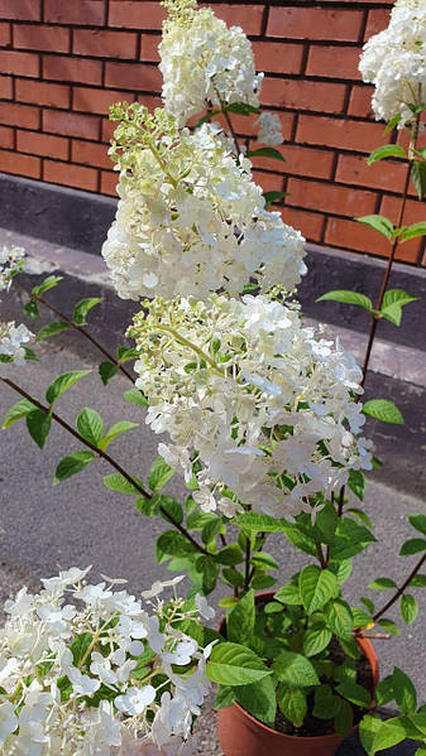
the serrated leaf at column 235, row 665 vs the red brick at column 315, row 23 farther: red brick
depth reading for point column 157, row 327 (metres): 1.2
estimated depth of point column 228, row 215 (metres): 1.4
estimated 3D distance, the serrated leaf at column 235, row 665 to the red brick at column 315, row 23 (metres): 1.8
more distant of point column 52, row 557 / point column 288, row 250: point column 52, row 557
